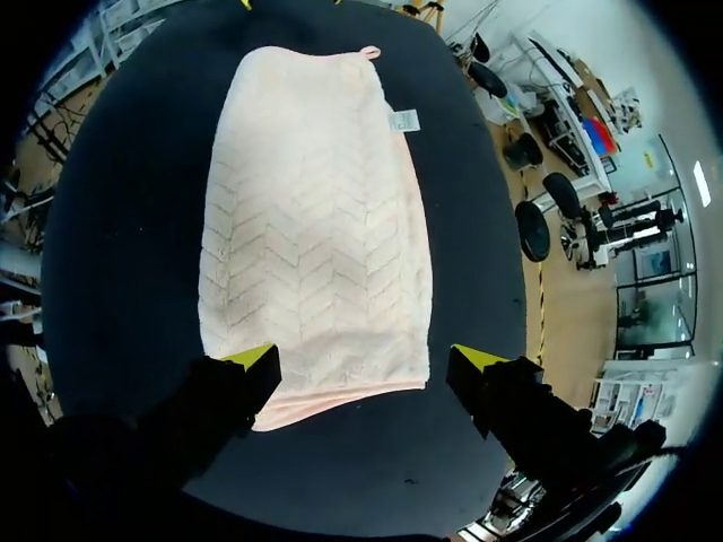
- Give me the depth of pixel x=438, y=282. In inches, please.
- About 9.2 inches
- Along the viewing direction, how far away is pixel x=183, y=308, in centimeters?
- About 15.5 centimeters
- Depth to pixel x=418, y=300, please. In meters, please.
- About 0.218 meters
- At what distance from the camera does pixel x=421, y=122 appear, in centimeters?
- About 26.4 centimeters
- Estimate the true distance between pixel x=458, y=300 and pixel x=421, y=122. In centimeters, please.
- About 22.9 centimeters
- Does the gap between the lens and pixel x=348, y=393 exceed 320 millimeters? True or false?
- False
